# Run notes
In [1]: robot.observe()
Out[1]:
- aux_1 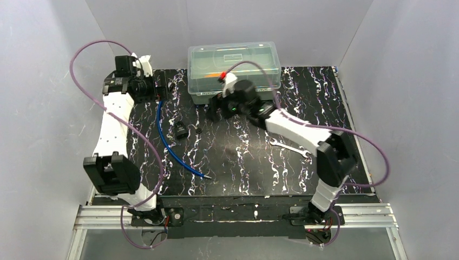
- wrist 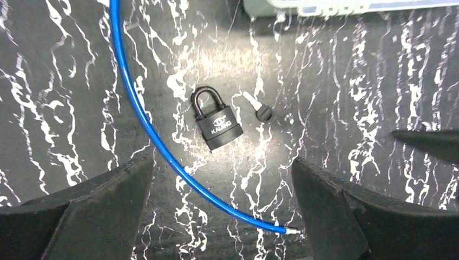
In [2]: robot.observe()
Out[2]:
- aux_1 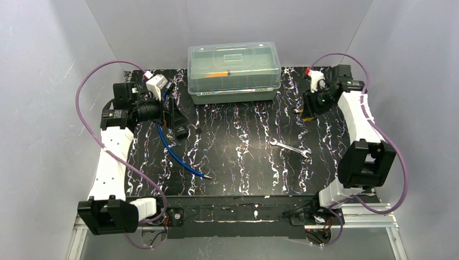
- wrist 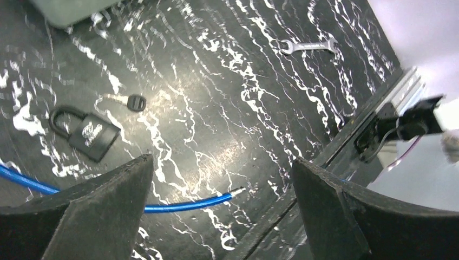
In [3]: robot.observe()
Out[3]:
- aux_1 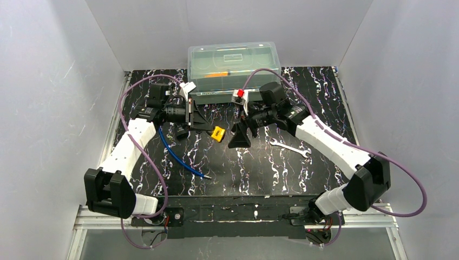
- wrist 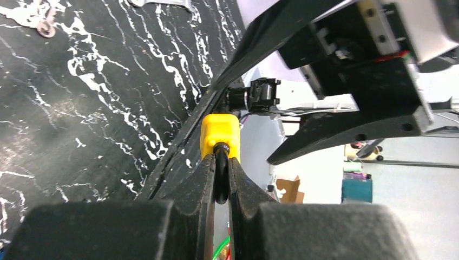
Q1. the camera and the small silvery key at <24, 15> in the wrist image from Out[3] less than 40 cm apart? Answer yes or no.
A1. Yes

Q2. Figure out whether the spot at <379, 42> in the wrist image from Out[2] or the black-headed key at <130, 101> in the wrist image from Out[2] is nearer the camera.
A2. The black-headed key at <130, 101> in the wrist image from Out[2]

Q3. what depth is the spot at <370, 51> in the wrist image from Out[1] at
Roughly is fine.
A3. 40 cm

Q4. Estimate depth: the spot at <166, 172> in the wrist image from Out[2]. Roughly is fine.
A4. 38 cm

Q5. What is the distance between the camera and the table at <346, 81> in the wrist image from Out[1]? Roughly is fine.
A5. 40 cm

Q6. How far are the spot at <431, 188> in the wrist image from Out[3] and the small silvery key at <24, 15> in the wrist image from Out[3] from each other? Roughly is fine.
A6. 340 cm

